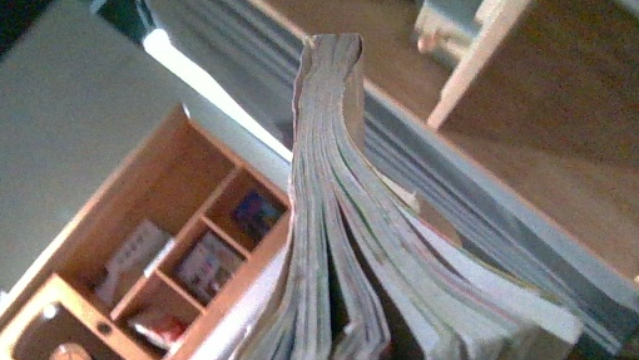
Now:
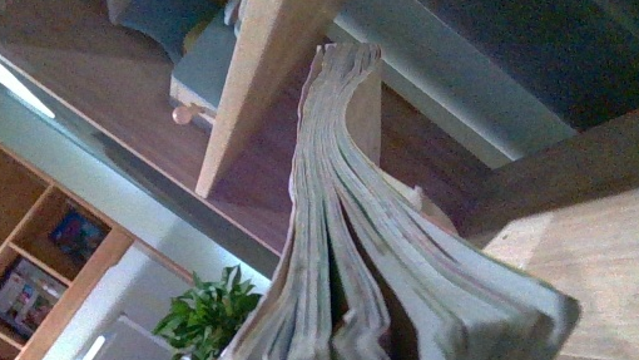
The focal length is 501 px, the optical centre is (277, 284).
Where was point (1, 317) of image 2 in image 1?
[186, 283]
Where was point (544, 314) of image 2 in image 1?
on the gripper
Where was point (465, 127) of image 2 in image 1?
out of view
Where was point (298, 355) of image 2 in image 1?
moved
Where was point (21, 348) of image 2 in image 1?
[203, 311]
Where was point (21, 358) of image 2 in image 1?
[202, 320]
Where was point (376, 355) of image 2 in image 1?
moved
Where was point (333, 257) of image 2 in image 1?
moved
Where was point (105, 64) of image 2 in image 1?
[350, 7]
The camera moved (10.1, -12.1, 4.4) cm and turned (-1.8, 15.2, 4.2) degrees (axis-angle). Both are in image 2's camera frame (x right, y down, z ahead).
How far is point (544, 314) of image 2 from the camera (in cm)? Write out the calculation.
In image 1: it moves with the camera, so can't triangulate
Estimated depth ≈ 6.1 cm
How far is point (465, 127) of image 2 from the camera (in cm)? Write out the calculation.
In image 1: out of view, so can't triangulate
Estimated depth ≈ 77.0 cm
